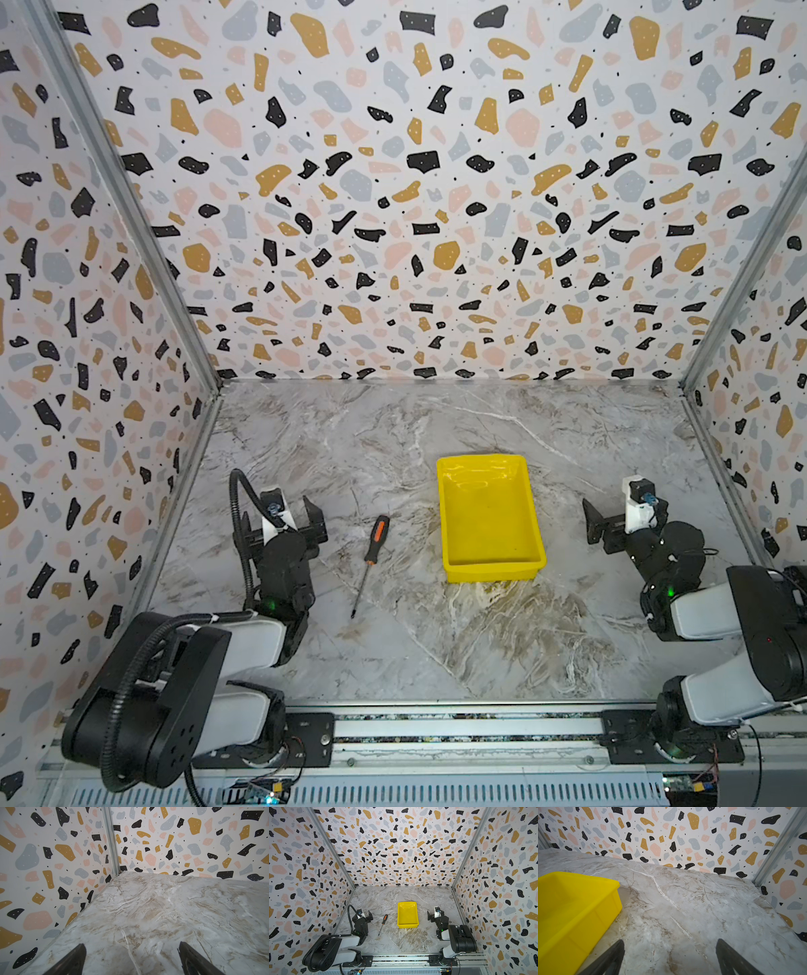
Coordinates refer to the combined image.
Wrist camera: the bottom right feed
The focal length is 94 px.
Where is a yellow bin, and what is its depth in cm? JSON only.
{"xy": [574, 901], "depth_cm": 25.6}
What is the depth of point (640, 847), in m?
0.477
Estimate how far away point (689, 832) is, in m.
0.403
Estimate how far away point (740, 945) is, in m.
0.200
